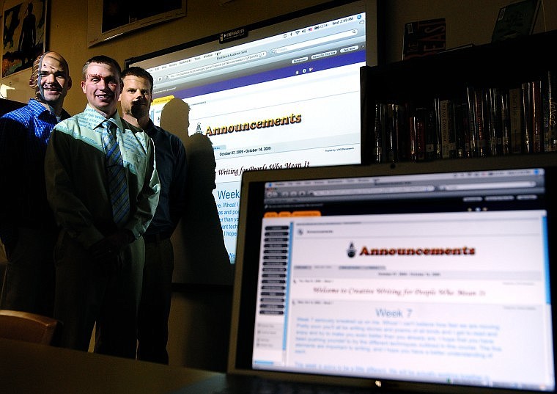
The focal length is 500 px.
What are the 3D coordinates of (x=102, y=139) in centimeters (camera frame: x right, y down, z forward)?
(-78, -25, 221)

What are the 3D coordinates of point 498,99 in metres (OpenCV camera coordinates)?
(0.65, -0.29, 1.48)

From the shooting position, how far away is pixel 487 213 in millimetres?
576

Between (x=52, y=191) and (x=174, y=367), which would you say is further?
(x=52, y=191)

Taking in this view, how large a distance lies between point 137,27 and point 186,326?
70.2 inches

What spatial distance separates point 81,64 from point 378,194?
322 cm

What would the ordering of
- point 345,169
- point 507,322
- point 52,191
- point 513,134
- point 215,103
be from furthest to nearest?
1. point 215,103
2. point 52,191
3. point 513,134
4. point 345,169
5. point 507,322

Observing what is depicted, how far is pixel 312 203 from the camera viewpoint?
26.1 inches

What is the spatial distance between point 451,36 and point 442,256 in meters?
1.64

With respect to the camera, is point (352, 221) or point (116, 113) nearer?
point (352, 221)

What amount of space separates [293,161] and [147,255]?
889mm

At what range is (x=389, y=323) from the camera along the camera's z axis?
579 mm

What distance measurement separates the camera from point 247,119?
245 centimetres

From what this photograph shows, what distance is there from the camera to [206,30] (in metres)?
2.73

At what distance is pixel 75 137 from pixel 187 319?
1.11 meters

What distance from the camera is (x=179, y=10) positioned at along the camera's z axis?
284cm

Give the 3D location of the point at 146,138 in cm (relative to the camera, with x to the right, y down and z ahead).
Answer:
(-64, -28, 241)

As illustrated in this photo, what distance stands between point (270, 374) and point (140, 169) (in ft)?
5.90

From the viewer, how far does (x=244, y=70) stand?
8.21ft

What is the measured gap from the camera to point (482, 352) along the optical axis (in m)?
0.54

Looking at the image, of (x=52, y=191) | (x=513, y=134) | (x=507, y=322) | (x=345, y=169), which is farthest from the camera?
(x=52, y=191)

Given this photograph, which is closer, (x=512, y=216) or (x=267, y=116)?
(x=512, y=216)

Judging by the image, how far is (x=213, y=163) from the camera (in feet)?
8.48
